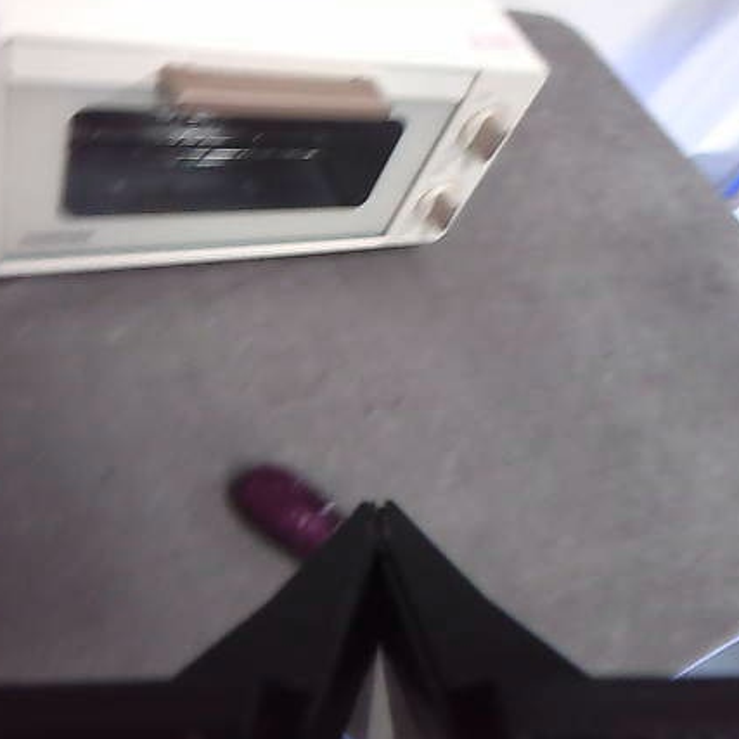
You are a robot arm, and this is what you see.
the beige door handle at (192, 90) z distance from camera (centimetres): 40.7
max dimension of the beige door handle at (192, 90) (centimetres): 13.3
